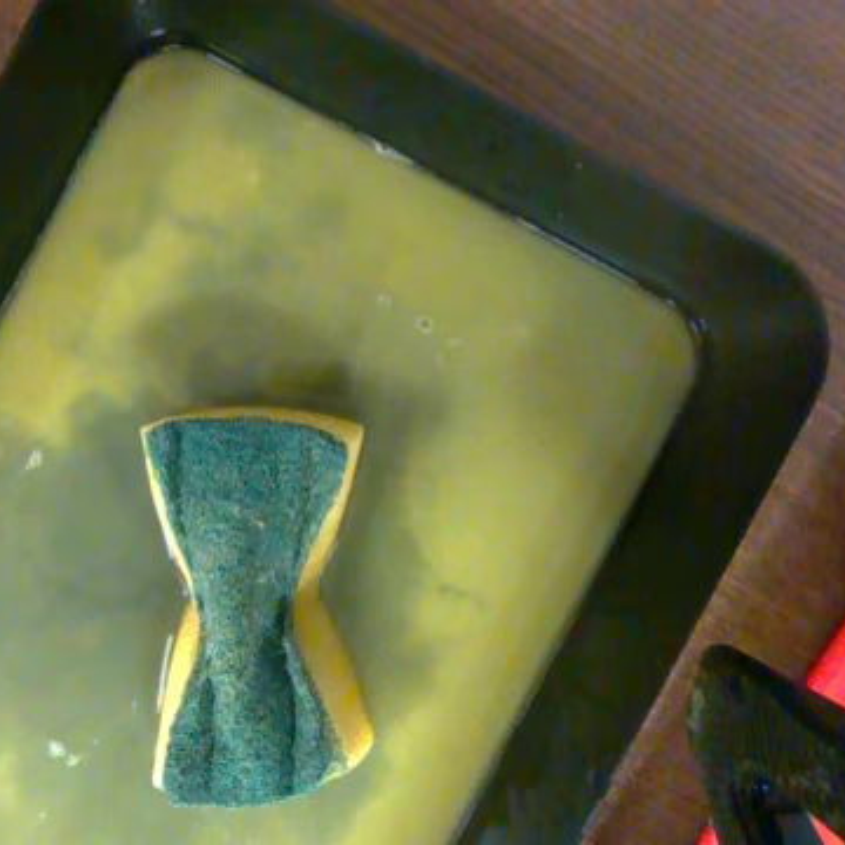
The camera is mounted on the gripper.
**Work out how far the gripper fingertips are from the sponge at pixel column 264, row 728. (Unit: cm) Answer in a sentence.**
The gap is 9.4 cm.

